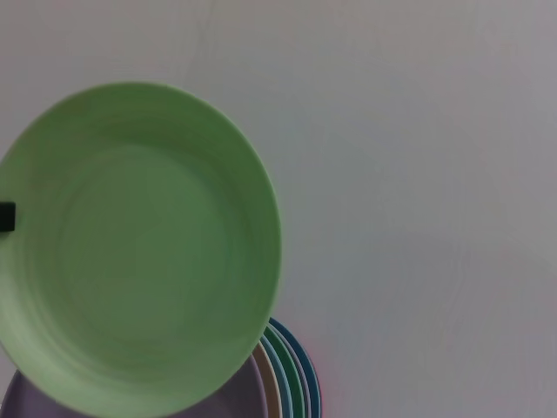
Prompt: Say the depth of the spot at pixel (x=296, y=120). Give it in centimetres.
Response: 56.9 cm.

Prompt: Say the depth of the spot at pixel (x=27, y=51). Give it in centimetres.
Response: 59.0 cm.

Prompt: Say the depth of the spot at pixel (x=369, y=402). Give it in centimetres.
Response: 49.8 cm.

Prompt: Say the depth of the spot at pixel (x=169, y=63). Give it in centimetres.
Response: 58.4 cm.

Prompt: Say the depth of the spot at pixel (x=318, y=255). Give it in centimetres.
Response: 53.2 cm.

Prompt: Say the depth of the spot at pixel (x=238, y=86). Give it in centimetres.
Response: 58.8 cm.

